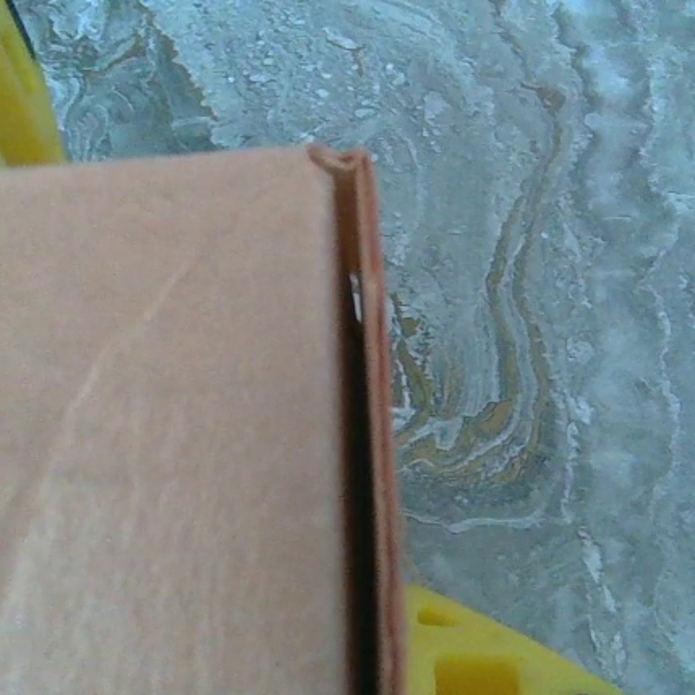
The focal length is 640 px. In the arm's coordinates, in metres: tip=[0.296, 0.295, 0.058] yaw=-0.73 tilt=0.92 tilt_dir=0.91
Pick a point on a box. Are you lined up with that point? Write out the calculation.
Box: pixel (198, 438)
Where the gripper would land if lowered straight down: (367, 629)
Gap right in the picture ≈ -0.006 m
Gap up in the picture ≈ 0.007 m
Picture right, in the arm's axes = (cos(yaw), sin(yaw)) = (cos(-0.73), sin(-0.73)) = (0.745, -0.667)
Picture up, in the arm's axes = (-sin(yaw), cos(yaw)) = (0.667, 0.745)
Move = gap right × picture right + gap up × picture up = -0.006 × (0.745, -0.667) + 0.007 × (0.667, 0.745) = (0.000, 0.009) m
Target = tip + move = (0.296, 0.295) + (0.000, 0.009) = (0.296, 0.304) m
Length of the move = √(0.000² + 0.009²) = 0.009 m
Lined up (within 0.02 m)? 0.009 < 0.02, so yes
